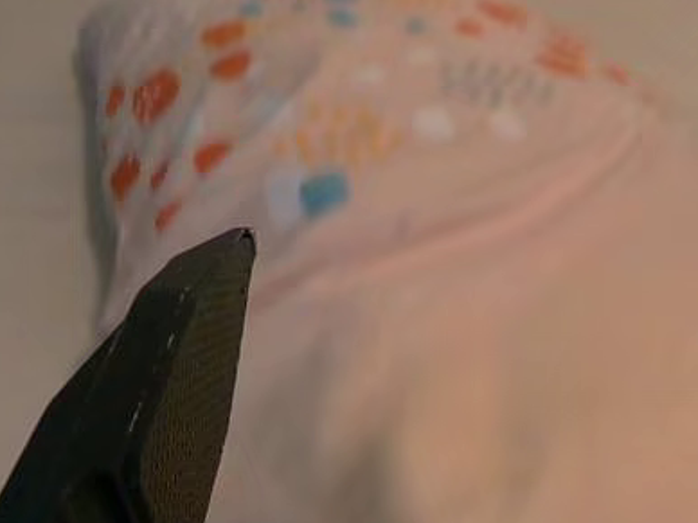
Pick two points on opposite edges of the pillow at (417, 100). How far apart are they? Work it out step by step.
Physical span ≈ 32.6 cm
Edge pixels: (103, 158), (616, 64)
Apparent span = √((616 - 103)² + (158 - 64)²) = 522 px
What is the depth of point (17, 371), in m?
0.385
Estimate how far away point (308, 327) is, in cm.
25.2
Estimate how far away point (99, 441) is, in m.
0.066
